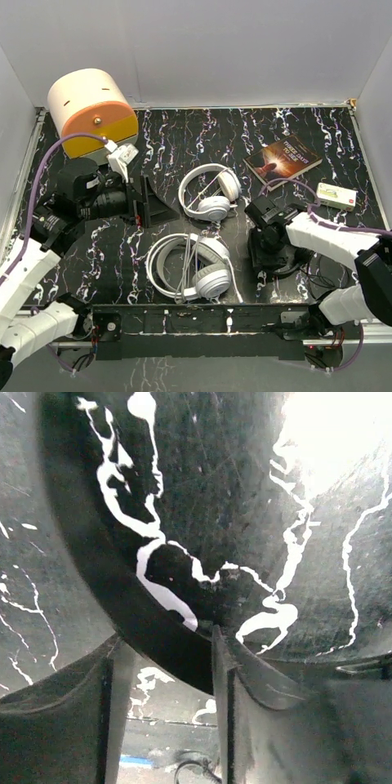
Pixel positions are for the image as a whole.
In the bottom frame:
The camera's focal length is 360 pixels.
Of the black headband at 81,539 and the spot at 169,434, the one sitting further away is the black headband at 81,539.
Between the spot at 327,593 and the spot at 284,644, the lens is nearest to the spot at 327,593.
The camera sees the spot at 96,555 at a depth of 123 millimetres.
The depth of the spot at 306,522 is 113 millimetres.
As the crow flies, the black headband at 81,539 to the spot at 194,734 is 159 millimetres.
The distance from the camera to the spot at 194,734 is 226 millimetres.
